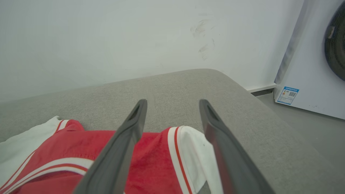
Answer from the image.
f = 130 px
Prompt: Set the gripper width for the small blue-and-white sticker at column 287, row 95: how wide is it (inches)?
Response: 3.2

Prompt: The white appliance at column 305, row 67 is how far from the camera (inches)?
Response: 25.1

Prompt: Measure how far the small blue-and-white sticker at column 287, row 95 and the white appliance at column 305, row 67 are from each other. Report lengths in inches.
Response: 7.2

